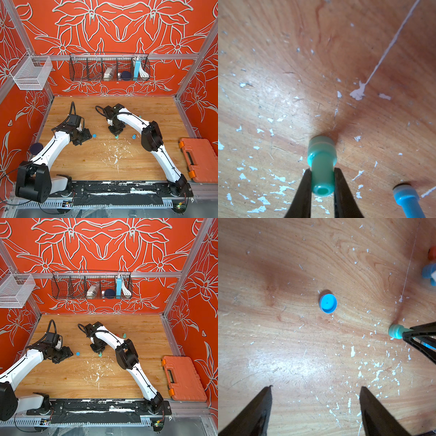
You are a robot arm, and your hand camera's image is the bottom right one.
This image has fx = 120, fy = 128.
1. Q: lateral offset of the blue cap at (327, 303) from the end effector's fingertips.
20 mm to the right
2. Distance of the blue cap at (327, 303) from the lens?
183 mm
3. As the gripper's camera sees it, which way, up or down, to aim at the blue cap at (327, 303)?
Up
